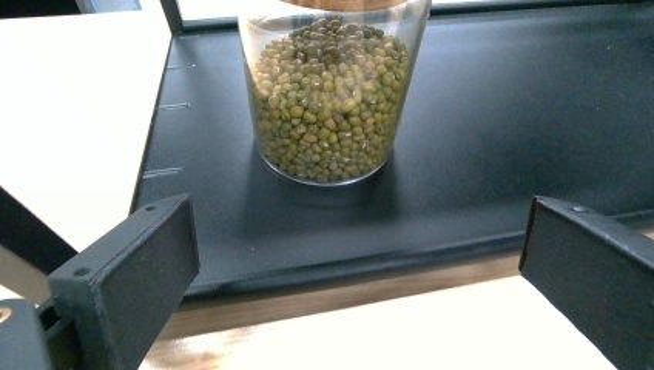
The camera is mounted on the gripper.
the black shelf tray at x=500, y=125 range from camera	0.17 meters
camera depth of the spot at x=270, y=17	0.10 meters
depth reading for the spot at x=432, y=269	0.12 meters
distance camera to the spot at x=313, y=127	0.12 meters
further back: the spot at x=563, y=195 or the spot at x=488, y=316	the spot at x=563, y=195
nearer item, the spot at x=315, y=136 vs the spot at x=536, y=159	the spot at x=315, y=136
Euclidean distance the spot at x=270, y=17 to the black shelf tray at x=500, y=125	0.13 meters
